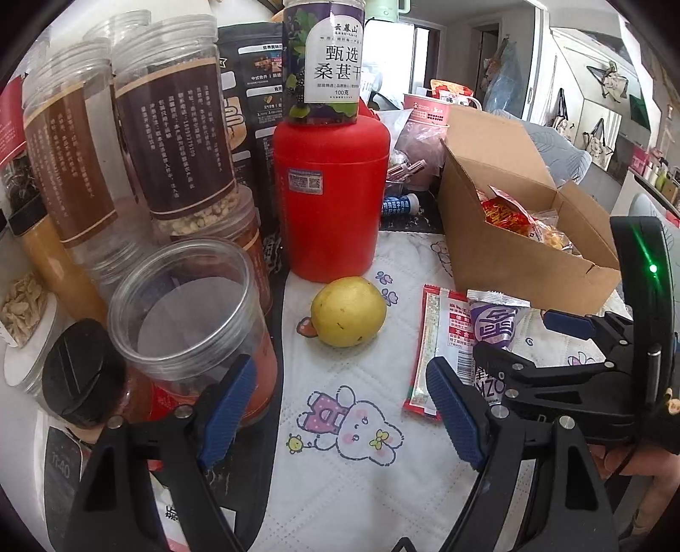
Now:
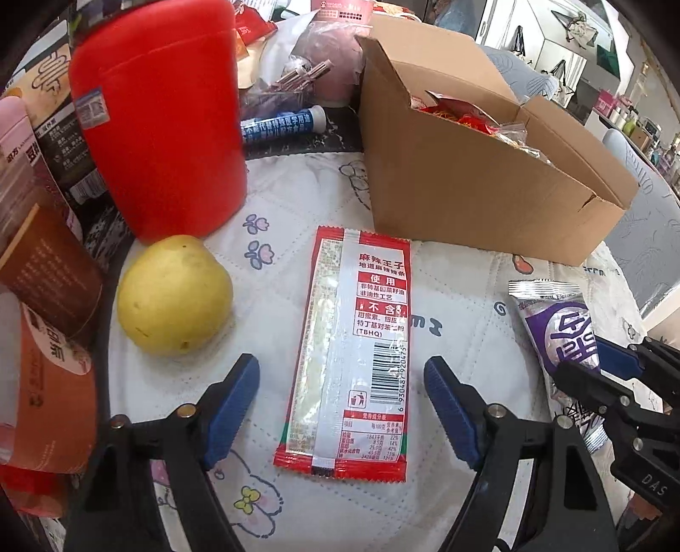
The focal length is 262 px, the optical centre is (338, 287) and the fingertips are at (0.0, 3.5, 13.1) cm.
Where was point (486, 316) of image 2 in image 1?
[520, 345]
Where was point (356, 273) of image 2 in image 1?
[448, 313]
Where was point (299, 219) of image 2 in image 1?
[410, 278]
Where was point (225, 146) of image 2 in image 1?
[374, 226]
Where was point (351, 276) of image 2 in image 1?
[445, 315]
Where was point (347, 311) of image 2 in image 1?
[444, 333]
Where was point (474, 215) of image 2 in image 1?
[516, 283]
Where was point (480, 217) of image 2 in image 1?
[519, 284]
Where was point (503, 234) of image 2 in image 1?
[535, 295]
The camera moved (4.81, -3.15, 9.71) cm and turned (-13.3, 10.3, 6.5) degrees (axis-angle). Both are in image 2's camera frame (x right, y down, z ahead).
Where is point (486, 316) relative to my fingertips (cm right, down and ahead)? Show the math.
In image 1: (520, 345)
Lens distortion: too large to triangulate
Depth ≈ 14.2 cm
Right of the camera ≈ 9.1 cm
Down from the camera ≈ 1.8 cm
From the fingertips = (right, down, depth) - fingertips = (9.1, 1.8, 14.2) - (0.0, 3.5, 13.1) = (9.1, -1.7, 1.1) cm
Would closing now pinch that exact spot? no
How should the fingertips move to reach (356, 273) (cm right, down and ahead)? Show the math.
In image 1: (448, 313)
Lens distortion: too large to triangulate
Depth ≈ 14.1 cm
Right of the camera = (x - centre x) × depth / focal length = (356 - 338) × 14.1 / 262 = 1.0 cm
Down from the camera = (y - centre y) × depth / focal length = (273 - 287) × 14.1 / 262 = -0.8 cm
From the fingertips = (right, down, depth) - fingertips = (1.0, -0.8, 14.1) - (0.0, 3.5, 13.1) = (1.0, -4.3, 1.0) cm
Would closing now pinch that exact spot? no
